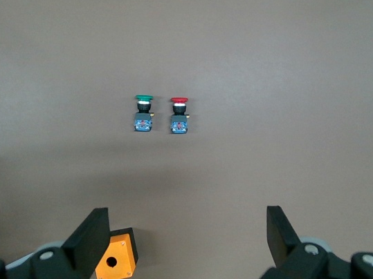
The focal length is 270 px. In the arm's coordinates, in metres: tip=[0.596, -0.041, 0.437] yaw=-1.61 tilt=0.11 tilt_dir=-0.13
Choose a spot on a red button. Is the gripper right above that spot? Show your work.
Red button: at (179, 113)
Spot straight below the gripper: (197, 138)
Gap right in the picture ≈ -0.038 m
Gap up in the picture ≈ 0.059 m
Picture right, in the arm's axes = (cos(yaw), sin(yaw)) = (cos(-1.61), sin(-1.61)) = (-0.039, -0.999)
Picture up, in the arm's axes = (-sin(yaw), cos(yaw)) = (0.999, -0.039)
Move = gap right × picture right + gap up × picture up = -0.038 × (-0.039, -0.999) + 0.059 × (0.999, -0.039) = (0.060, 0.036) m
New position = tip + move = (0.596, -0.041) + (0.060, 0.036) = (0.656, -0.005) m
Length of the move = √(0.060² + 0.036²) = 0.070 m
Lined up (within 0.02 m)? 0.070 ≥ 0.02, so no
